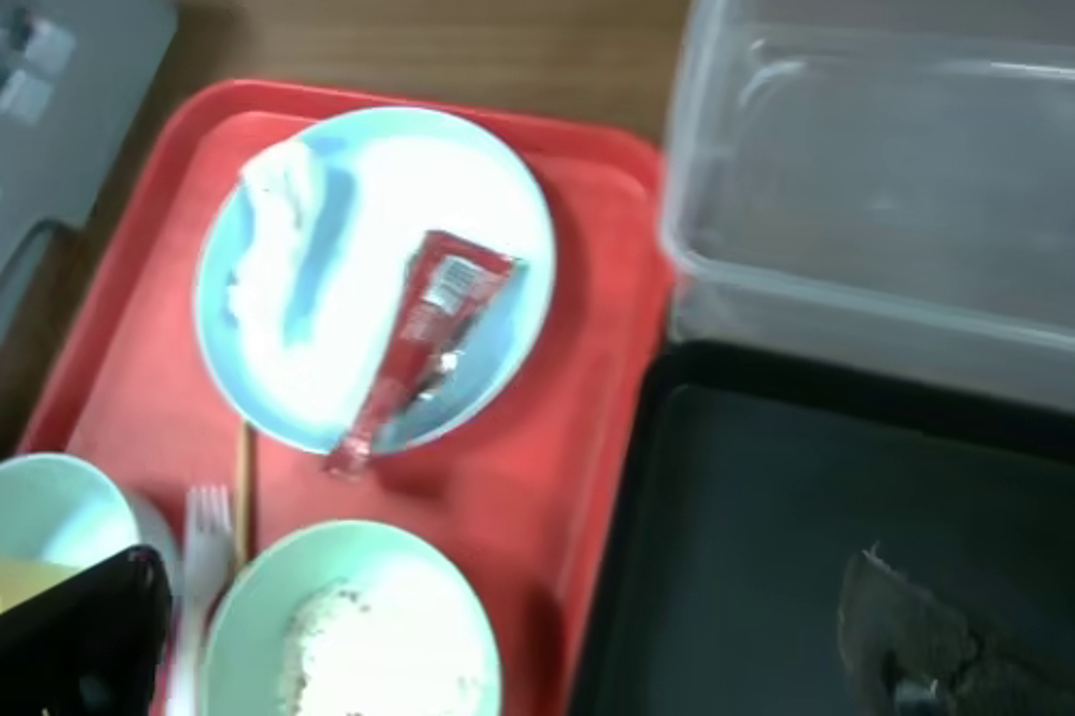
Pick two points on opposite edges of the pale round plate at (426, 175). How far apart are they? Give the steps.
Real size ~ 18.5 cm
Opposite edges: (243, 415), (509, 149)
Size in pixels = sqrt((509 - 243)**2 + (415 - 149)**2) = 376 px
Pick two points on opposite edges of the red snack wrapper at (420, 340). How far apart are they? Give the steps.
Real size ~ 12.6 cm
Opposite edges: (346, 474), (474, 244)
Size in pixels = sqrt((474 - 346)**2 + (474 - 244)**2) = 263 px
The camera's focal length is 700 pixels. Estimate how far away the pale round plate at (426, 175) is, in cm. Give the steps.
Distance from the camera = focal length * real size / size in pixels = 700 * 18.5 / 376 = 34.4 cm
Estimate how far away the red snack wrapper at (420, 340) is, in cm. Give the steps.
Distance from the camera = focal length * real size / size in pixels = 700 * 12.6 / 263 = 33.5 cm
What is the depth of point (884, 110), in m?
0.341
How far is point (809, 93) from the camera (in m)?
0.351
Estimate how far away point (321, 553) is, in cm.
29.8
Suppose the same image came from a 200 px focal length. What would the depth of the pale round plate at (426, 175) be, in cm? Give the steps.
Distance from the camera = focal length * real size / size in pixels = 200 * 18.5 / 376 = 9.8 cm
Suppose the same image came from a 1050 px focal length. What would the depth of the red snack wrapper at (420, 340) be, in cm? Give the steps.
Distance from the camera = focal length * real size / size in pixels = 1050 * 12.6 / 263 = 50.3 cm
